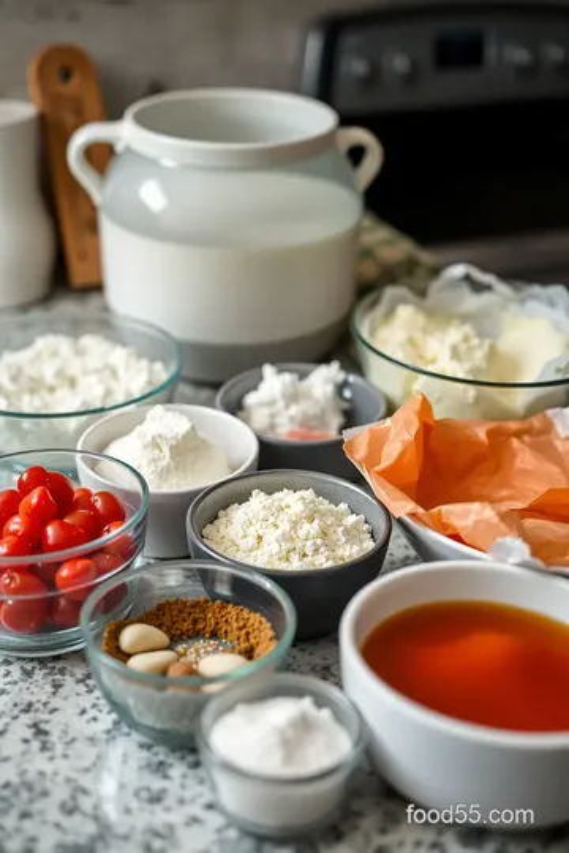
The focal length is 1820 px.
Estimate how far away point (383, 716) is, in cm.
100.2
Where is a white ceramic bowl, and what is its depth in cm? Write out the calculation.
Location: (180, 498)
Edges: (95, 490), (252, 430)
Size in pixels = √((252 − 95)² + (490 − 430)²) = 168 px
Physical size ≈ 11.6 cm
Distance from the camera = focal length × physical size ÷ size in pixels = 1820 × 11.6 ÷ 168 = 125.7 cm
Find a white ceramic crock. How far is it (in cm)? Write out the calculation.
Location: (229, 221)
Edges: (141, 101), (327, 348)
Size in pixels = √((327 − 141)² + (348 − 101)²) = 309 px
Physical size ≈ 23.6 cm
Distance from the camera = focal length × physical size ÷ size in pixels = 1820 × 23.6 ÷ 309 = 139.0 cm
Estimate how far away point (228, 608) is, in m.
1.114
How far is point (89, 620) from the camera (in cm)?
108.0
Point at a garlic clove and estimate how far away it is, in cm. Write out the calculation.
Location: (218, 665)
Edges: (198, 673), (245, 657)
Size in pixels = √((245 − 198)² + (673 − 657)²) = 50 px
Physical size ≈ 2.9 cm
Distance from the camera = focal length × physical size ÷ size in pixels = 1820 × 2.9 ÷ 50 = 105.6 cm
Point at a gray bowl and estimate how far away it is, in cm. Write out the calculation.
Location: (304, 583)
Edges: (203, 492), (369, 582)
Size in pixels = √((369 − 203)² + (582 − 492)²) = 189 px
Physical size ≈ 11.7 cm
Distance from the camera = focal length × physical size ÷ size in pixels = 1820 × 11.7 ÷ 189 = 112.7 cm
